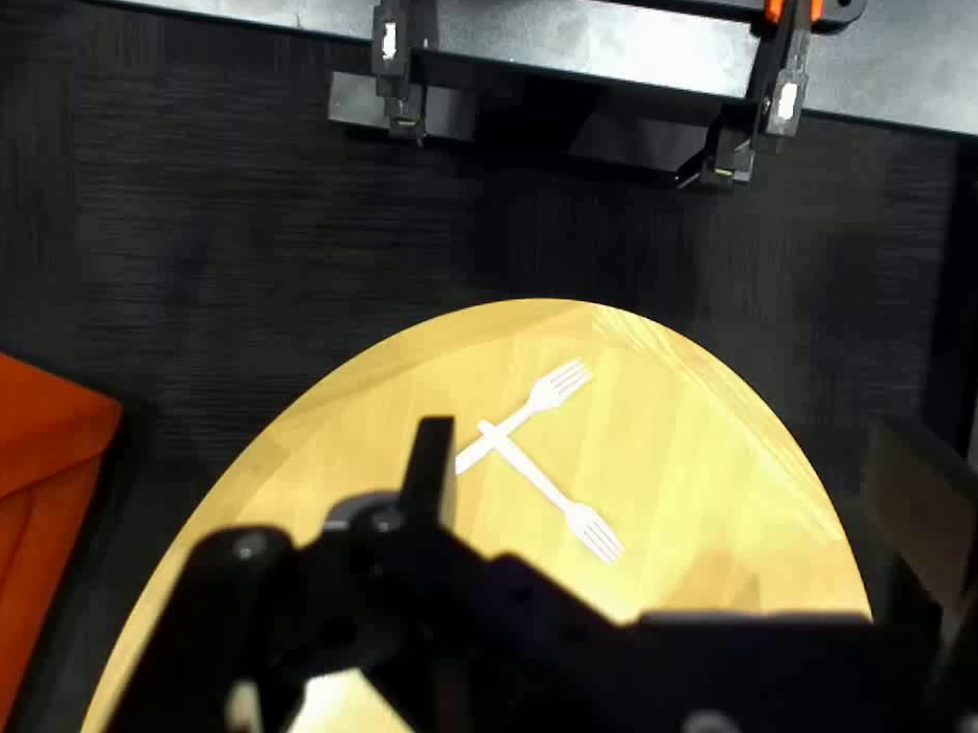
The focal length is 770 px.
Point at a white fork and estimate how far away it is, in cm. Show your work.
Location: (585, 522)
Endpoints: (482, 420), (618, 556)
Size in the image = sqrt((618 - 482)^2 + (556 - 420)^2) = 192 px
Actual size ≈ 16.6 cm
Distance from the camera = focal length * actual size / size in the image = 770 * 16.6 / 192 = 66.6 cm
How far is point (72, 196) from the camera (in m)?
1.129
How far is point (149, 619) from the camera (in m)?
0.646
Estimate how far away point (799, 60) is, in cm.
58.7
